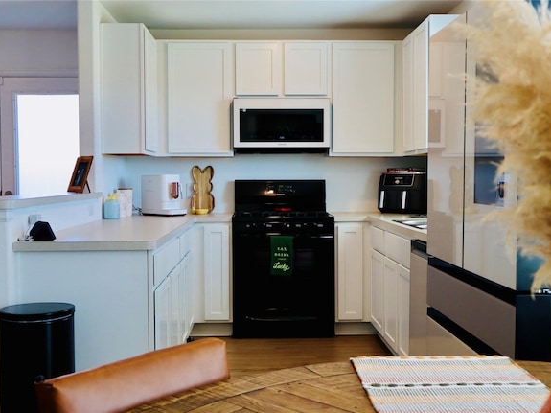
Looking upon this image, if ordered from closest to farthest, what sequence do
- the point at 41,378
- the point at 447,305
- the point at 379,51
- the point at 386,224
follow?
1. the point at 41,378
2. the point at 447,305
3. the point at 386,224
4. the point at 379,51

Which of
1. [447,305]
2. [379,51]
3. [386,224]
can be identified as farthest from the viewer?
[379,51]

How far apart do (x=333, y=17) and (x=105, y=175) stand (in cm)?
208

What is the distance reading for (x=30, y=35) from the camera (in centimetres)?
466

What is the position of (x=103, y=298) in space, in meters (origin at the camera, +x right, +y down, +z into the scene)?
(-0.76, 0.41, 2.43)

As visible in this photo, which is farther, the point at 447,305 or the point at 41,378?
the point at 447,305

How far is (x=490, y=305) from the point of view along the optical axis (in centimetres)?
185

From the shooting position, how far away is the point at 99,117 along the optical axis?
380cm

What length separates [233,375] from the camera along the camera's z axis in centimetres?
330

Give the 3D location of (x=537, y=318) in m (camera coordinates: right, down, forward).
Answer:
(0.79, 0.34, 1.66)

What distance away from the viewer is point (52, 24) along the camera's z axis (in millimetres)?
4449

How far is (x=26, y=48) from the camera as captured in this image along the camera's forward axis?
467cm

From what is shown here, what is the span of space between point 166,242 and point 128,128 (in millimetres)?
1332

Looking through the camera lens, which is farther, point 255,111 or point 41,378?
point 255,111

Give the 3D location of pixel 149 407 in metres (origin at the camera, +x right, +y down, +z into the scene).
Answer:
(-0.21, 0.33, 0.90)

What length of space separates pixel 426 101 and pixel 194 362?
9.80ft

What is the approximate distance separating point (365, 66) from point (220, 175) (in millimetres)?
1458

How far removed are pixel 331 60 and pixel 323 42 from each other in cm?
15

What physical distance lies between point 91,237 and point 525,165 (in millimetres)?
2400

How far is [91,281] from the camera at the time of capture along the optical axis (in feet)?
7.94

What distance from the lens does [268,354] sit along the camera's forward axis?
3.73 m

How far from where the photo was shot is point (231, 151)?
4.27 m

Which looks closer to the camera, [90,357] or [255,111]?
[90,357]
